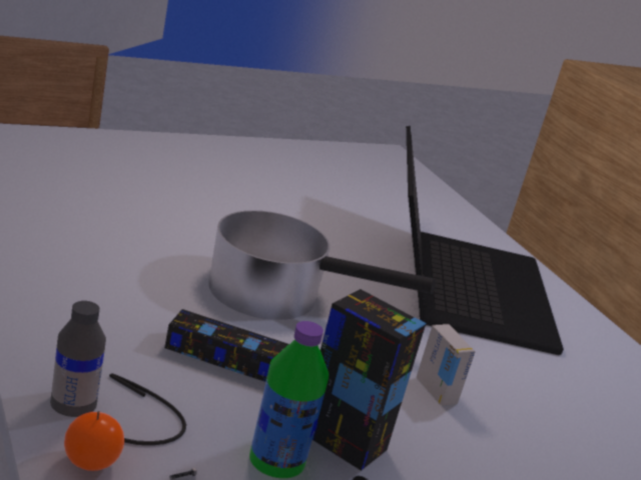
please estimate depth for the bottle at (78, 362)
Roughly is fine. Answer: Approximately 1.0 m.
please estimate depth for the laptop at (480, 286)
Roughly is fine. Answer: Approximately 1.6 m.
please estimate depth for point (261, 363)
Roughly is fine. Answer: Approximately 1.2 m.
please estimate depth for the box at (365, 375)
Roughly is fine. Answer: Approximately 1.1 m.
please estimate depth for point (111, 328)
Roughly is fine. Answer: Approximately 1.3 m.
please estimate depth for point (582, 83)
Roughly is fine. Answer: Approximately 2.2 m.
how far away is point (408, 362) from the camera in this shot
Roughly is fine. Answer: Approximately 1.1 m.
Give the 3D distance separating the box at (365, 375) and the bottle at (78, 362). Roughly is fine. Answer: Approximately 0.3 m.
